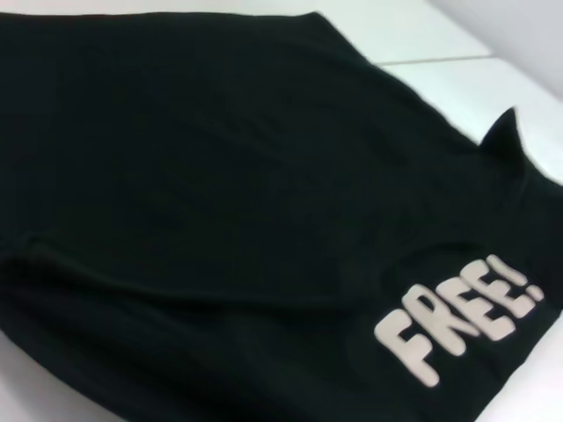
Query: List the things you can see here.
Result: A piece of dark fabric with pale lettering on it, lying on a white surface.
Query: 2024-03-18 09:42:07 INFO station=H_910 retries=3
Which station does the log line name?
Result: The log line names station H_910.
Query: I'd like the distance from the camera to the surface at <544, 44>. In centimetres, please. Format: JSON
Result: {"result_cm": 88.0}
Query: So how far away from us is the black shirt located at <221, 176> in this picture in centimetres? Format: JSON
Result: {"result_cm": 37.4}
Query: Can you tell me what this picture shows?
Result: It shows a dark, loosely spread cloth item with a printed word on it, seen close up against a white background.
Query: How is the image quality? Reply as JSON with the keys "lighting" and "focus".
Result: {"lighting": "bright background, with the fabric very dark", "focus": "slightly soft"}
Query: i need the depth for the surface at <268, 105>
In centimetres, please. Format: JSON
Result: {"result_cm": 47.2}
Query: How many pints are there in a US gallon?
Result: 8 pints
